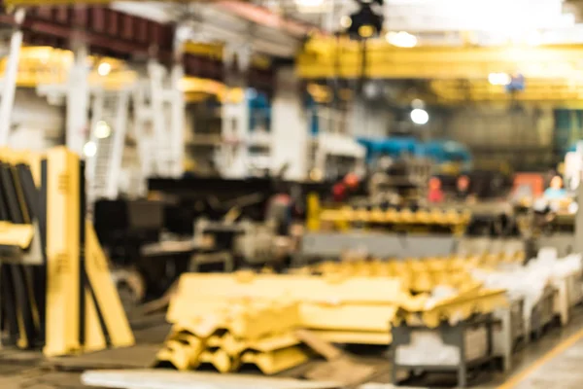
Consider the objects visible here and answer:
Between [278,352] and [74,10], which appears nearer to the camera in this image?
[278,352]

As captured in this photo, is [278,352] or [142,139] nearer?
[278,352]

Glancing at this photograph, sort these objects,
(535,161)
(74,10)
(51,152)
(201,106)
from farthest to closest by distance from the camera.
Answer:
1. (535,161)
2. (201,106)
3. (74,10)
4. (51,152)

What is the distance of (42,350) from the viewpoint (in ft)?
30.1

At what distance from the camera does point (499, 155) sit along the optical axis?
43.9m

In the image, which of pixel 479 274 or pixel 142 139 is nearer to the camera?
pixel 479 274

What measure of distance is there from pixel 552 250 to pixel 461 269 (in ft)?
4.02

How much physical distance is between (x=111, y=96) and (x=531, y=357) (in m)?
10.9

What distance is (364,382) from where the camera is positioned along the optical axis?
26.1 feet

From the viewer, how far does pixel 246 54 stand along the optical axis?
2227 centimetres

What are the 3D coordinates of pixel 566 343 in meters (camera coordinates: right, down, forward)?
(2.58, 1.40, 9.51)

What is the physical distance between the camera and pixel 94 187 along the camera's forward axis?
56.3 feet

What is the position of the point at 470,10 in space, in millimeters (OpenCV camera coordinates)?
(3470, -3564, 19625)

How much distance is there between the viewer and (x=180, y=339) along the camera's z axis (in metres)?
8.31

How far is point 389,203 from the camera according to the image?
1875cm

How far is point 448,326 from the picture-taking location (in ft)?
24.3

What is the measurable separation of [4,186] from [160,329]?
8.61 ft

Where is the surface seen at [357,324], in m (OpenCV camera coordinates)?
(0.60, 1.19, 9.34)

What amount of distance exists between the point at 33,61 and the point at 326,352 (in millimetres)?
10889

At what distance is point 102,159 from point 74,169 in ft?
27.4

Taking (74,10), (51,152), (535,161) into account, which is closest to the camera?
(51,152)

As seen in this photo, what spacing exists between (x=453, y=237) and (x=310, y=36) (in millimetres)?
9959

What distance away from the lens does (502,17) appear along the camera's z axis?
1881 centimetres
